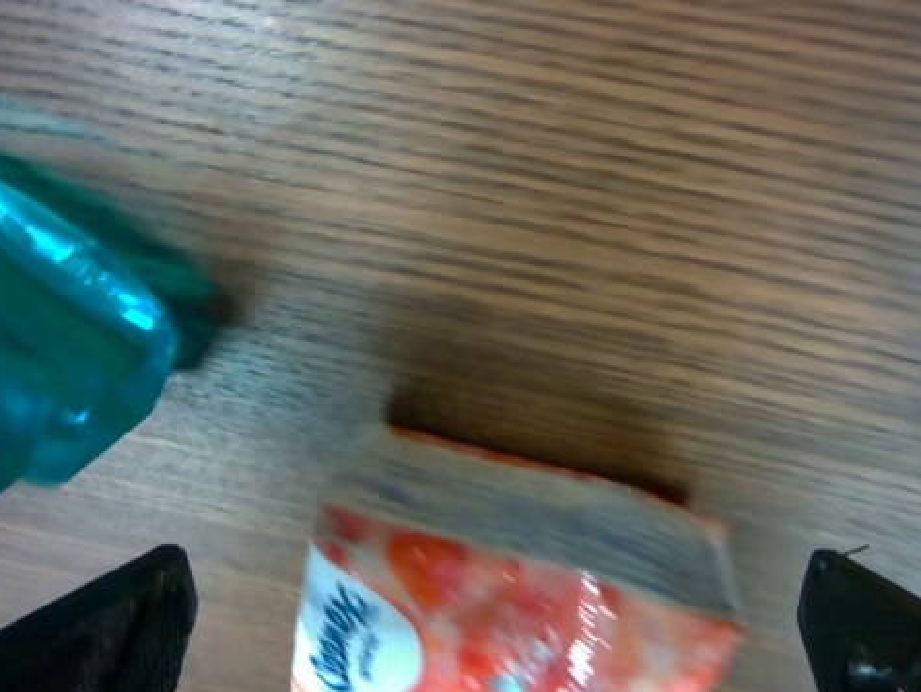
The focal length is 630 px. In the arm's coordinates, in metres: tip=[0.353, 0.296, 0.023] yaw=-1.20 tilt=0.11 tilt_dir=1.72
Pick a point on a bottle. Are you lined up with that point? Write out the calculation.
Bottle: at (30, 337)
Where the gripper would land: (500, 550)
Offset right in the picture ≈ -0.078 m
Offset up in the picture ≈ 0.031 m
Picture right, in the arm's axes = (cos(yaw), sin(yaw)) = (cos(-1.20), sin(-1.20)) = (0.362, -0.932)
Picture up, in the arm's axes = (-sin(yaw), cos(yaw)) = (0.932, 0.362)
Move = offset right × picture right + offset up × picture up = -0.078 × (0.362, -0.932) + 0.031 × (0.932, 0.362) = (0.001, 0.084) m
New position = tip + move = (0.353, 0.296) + (0.001, 0.084) = (0.354, 0.380) m
Distance to move = √(0.001² + 0.084²) = 0.084 m
Lined up (within 0.02 m)? 0.084 ≥ 0.02, so no
